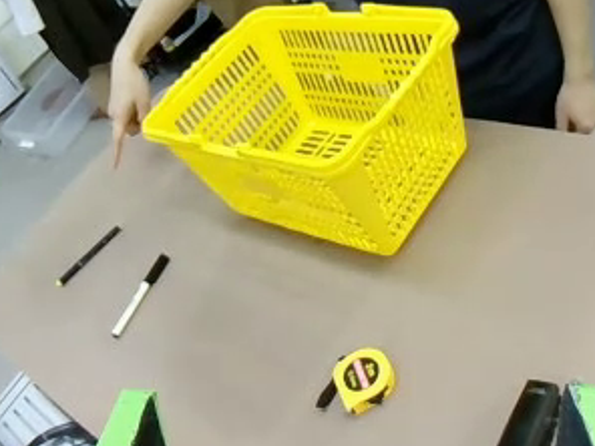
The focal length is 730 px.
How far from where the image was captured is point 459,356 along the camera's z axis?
2.305ft

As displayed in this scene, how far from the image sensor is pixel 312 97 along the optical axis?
3.396ft

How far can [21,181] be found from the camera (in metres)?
3.442

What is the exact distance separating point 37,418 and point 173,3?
0.707 meters

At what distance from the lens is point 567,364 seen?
25.13 inches

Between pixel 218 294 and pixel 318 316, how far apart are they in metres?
0.161

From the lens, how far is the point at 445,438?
64.8 cm

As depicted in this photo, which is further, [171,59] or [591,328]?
[171,59]

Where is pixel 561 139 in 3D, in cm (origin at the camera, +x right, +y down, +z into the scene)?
(31.8, -9.9, 83.3)

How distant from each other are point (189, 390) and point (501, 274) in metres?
0.379

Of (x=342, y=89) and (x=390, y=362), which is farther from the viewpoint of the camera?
(x=342, y=89)

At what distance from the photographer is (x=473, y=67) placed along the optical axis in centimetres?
100.0

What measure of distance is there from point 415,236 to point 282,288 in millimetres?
173

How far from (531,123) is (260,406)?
59.6 cm

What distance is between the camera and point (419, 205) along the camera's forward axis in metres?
0.824

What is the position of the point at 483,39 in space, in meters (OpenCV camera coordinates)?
(0.259, -0.257, 0.973)

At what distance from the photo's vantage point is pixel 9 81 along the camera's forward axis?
3930 mm

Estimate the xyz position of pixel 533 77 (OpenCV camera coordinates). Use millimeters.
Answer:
(340, -209, 997)

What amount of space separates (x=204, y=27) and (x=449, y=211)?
9.387 feet

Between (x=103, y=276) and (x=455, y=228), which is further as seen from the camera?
(x=103, y=276)

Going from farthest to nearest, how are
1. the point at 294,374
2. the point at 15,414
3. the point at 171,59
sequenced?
1. the point at 171,59
2. the point at 15,414
3. the point at 294,374

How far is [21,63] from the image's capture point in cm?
417.8

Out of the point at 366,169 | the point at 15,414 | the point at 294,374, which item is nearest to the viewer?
the point at 366,169
